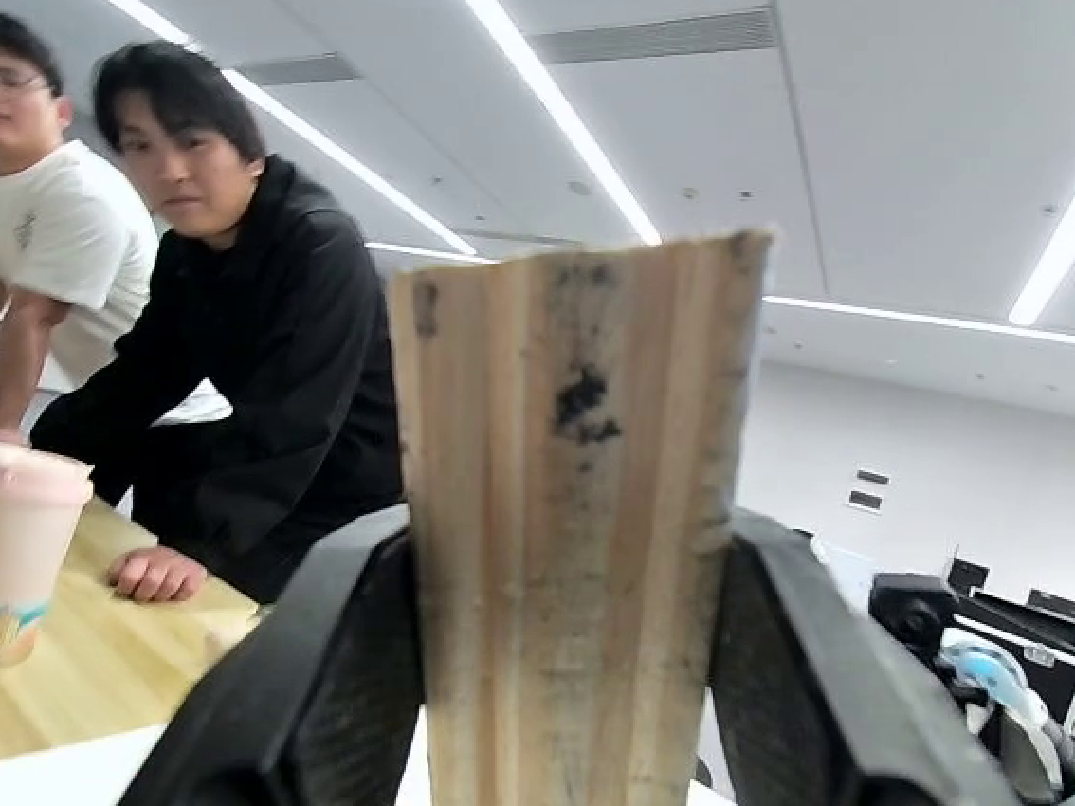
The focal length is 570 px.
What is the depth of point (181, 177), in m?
0.812
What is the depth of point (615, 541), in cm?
7.4
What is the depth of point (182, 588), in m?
0.744
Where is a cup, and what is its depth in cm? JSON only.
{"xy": [31, 495], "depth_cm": 50.1}
